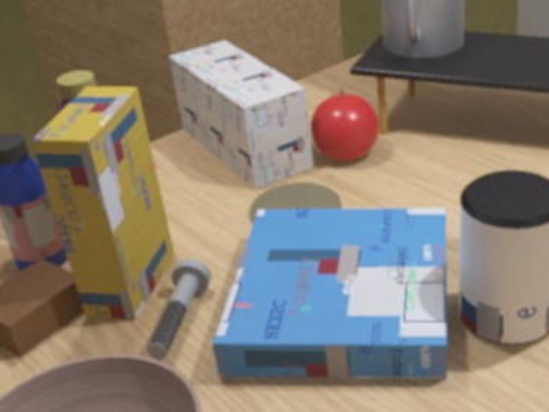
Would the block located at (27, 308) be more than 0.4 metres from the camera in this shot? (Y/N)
Y
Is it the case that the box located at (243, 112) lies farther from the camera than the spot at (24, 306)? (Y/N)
Y
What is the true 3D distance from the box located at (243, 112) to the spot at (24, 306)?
0.262 metres
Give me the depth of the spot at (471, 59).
0.857 metres
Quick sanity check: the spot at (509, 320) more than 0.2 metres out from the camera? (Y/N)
Y
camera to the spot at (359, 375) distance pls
0.595 metres
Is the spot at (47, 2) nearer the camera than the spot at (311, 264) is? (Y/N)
N
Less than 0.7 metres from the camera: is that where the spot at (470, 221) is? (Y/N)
Y
